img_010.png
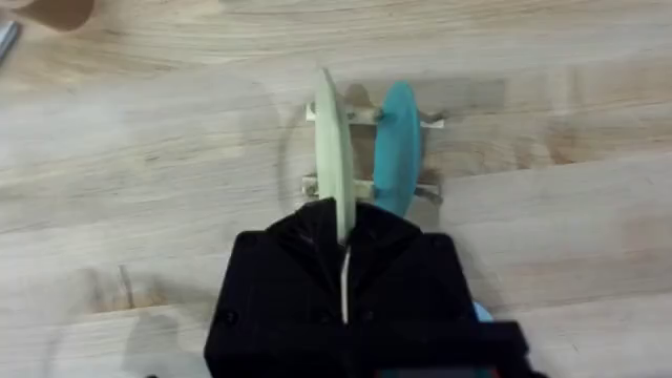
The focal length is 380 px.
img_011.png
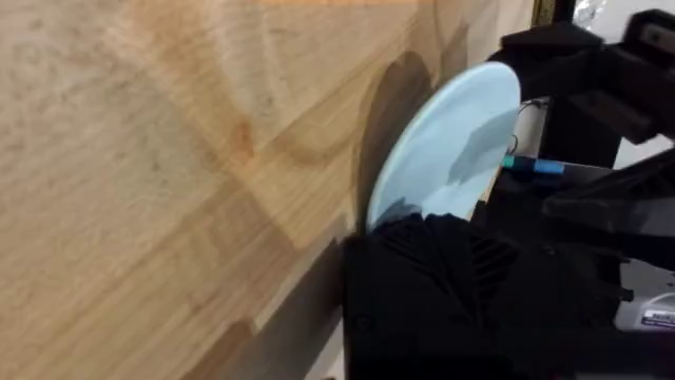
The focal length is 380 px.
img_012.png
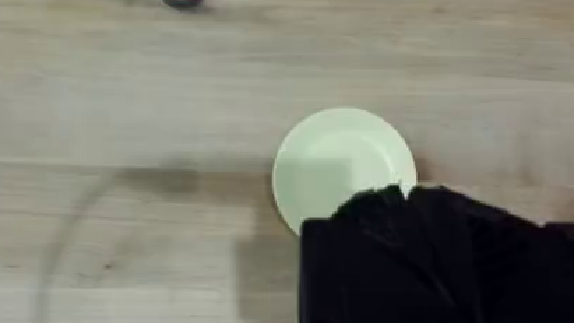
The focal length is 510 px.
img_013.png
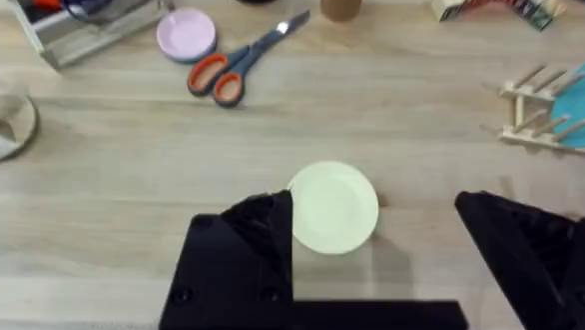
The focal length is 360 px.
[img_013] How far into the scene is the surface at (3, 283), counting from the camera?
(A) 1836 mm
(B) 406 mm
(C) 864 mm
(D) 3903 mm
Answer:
(B)
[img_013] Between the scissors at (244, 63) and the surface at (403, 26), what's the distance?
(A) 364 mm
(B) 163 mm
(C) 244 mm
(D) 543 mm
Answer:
(C)
